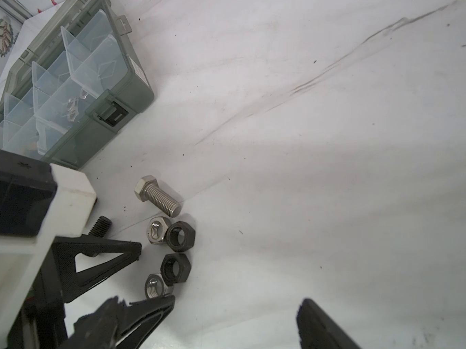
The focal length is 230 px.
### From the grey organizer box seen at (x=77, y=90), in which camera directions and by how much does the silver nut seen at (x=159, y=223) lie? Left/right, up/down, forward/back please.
12.1 cm to the right, 15.1 cm down, 6.9 cm back

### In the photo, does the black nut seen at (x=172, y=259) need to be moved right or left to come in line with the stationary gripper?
right

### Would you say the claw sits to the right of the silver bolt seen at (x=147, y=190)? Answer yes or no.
yes

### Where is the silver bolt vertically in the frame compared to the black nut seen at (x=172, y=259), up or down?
up

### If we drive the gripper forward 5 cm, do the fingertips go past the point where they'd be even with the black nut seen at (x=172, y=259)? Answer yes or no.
no

